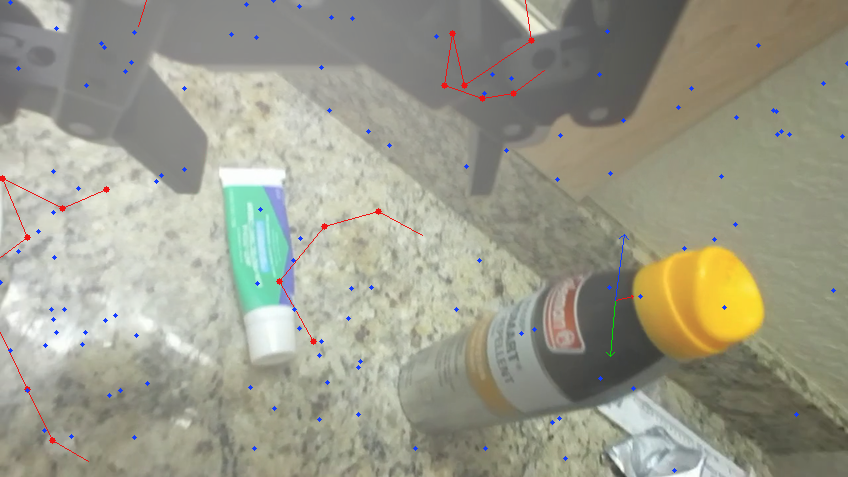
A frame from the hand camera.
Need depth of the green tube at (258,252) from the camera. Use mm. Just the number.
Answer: 263
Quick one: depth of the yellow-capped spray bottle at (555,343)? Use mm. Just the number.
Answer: 173
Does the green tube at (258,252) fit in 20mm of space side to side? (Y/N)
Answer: N.
